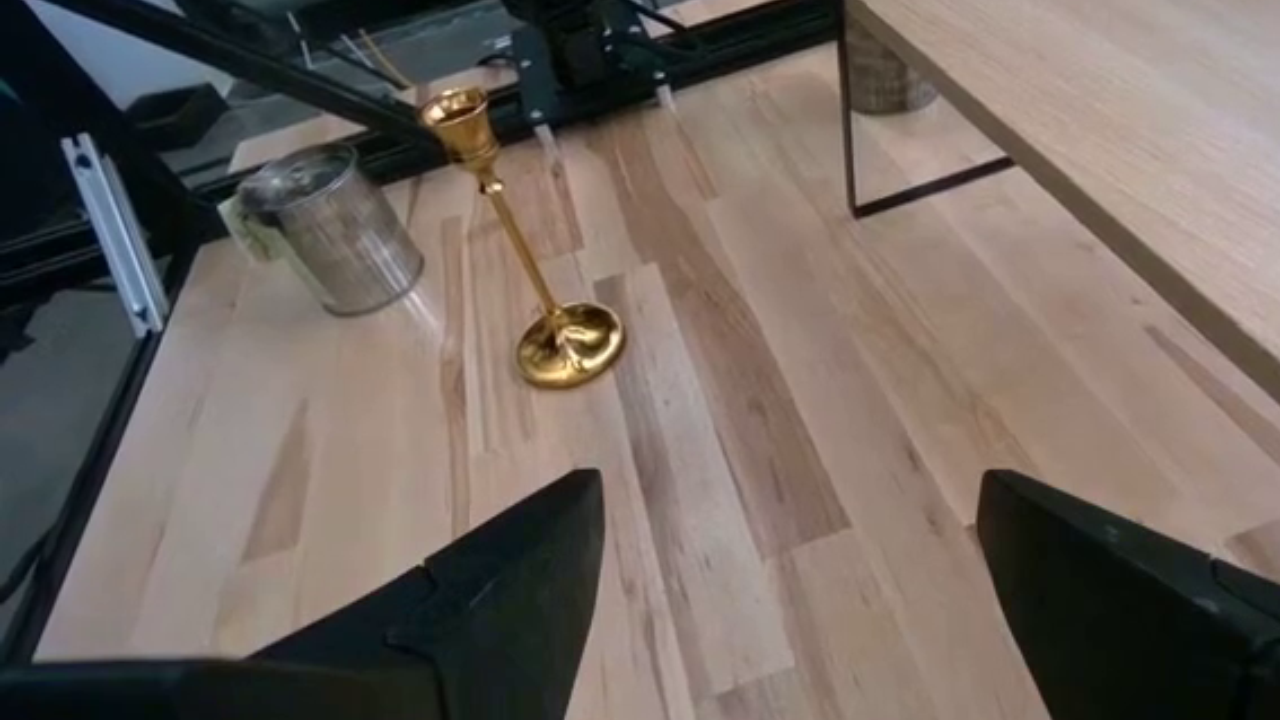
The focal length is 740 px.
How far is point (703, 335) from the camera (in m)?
0.44
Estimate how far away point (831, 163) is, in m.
0.53
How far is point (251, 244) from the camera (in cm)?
49.6
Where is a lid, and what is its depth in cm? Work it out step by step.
Position in the image: (299, 177)
Edge pixels: (241, 197), (356, 156)
Span in pixels = sqrt((356 - 241)**2 + (197 - 156)**2) = 122 px
True span ~ 7.6 cm
Depth = focal length * true span / span in pixels = 740 * 7.6 / 122 = 46.1 cm
